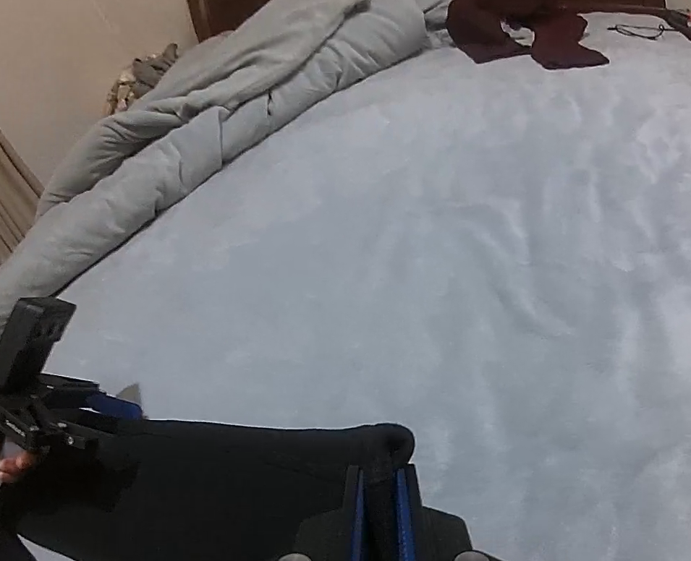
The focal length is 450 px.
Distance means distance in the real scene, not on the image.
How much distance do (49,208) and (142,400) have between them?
3.231ft

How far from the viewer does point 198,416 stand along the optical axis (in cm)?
36.8

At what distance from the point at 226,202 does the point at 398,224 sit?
1.291 ft

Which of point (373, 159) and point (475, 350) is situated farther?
point (373, 159)

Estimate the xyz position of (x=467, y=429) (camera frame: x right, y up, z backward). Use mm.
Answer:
(75, -91, -256)

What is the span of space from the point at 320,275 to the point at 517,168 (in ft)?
0.844

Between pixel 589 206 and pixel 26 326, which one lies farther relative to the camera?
pixel 589 206

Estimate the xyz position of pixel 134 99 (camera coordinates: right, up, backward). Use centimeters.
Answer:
(-95.9, 86.6, -176.3)

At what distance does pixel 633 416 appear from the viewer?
211 millimetres

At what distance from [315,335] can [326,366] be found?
4.3 centimetres

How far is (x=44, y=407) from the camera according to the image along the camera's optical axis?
0.924 ft

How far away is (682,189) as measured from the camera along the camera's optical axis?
0.349 meters

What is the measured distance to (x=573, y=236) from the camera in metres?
0.356

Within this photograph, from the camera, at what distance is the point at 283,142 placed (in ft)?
2.934

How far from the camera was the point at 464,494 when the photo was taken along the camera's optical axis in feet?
0.734

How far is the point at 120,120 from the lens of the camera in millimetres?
974

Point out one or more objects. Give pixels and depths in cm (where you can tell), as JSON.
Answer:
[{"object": "bed", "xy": [524, 276], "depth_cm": 34.1}, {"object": "pants", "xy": [234, 472]}]

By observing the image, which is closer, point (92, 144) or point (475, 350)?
point (475, 350)
